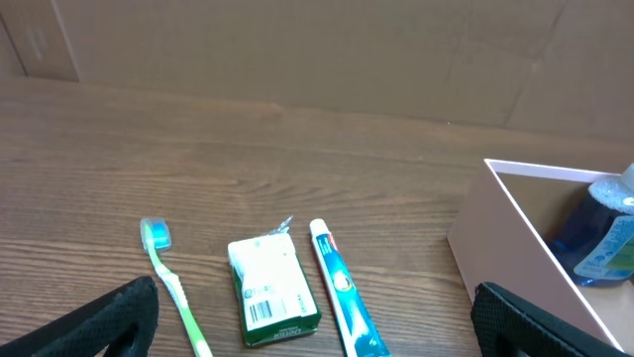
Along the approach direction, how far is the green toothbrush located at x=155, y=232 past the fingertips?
Around 17.7 centimeters to go.
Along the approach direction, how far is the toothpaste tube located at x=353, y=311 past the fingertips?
Around 11.0 centimeters to go.
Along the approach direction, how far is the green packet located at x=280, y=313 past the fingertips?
Around 9.3 centimeters to go.
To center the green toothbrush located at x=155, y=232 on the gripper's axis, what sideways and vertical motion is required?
Shift 15.2 centimeters to the left and 10.4 centimeters down.
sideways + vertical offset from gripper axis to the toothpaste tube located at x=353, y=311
The alignment correction needed for the toothpaste tube located at x=353, y=311 in the end effector's frame is 2.8 centimeters to the right and 13.2 centimeters down.
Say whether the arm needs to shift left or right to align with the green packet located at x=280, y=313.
That's left.
